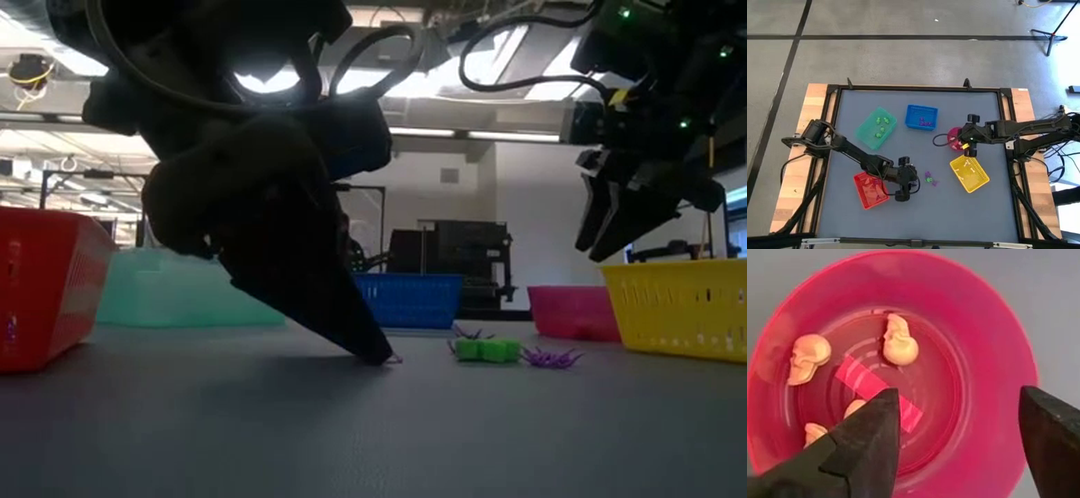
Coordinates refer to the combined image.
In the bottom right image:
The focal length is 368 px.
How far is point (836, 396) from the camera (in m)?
0.171
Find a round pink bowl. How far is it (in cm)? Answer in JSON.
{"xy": [937, 316], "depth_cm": 18.2}
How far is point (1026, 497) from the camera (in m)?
0.204
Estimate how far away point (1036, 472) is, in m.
0.094
